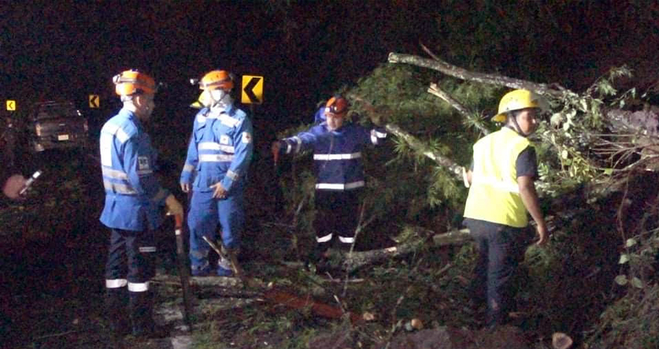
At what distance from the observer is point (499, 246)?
5.48m

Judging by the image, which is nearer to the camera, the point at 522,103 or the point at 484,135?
the point at 522,103

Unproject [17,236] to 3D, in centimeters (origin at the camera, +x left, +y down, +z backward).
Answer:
(337, 67, -862)

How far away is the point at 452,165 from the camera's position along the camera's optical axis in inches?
271

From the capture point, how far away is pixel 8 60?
13375 millimetres

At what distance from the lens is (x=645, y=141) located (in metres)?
5.70

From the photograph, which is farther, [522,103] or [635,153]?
[635,153]

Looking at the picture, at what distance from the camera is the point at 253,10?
36.4 feet

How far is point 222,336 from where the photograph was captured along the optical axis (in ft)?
18.5

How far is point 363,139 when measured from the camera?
716 cm

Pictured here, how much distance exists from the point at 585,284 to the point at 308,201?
3.22 meters

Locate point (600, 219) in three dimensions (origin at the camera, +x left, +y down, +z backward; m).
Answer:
(-2.03, 0.33, -5.98)

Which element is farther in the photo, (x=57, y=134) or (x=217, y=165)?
(x=57, y=134)

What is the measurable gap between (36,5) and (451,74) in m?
7.46

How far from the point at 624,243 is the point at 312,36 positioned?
5999 mm

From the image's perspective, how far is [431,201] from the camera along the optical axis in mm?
7125

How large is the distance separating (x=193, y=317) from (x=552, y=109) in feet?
10.4

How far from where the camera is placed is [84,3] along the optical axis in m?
11.8

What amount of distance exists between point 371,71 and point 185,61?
4215 mm

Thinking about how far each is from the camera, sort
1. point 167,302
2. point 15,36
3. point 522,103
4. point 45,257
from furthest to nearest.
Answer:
1. point 15,36
2. point 45,257
3. point 167,302
4. point 522,103

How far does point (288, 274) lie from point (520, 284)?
199 centimetres

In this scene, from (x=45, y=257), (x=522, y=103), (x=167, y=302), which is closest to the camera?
(x=522, y=103)

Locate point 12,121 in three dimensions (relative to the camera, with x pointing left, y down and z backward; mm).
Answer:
(5171, -865, -13000)
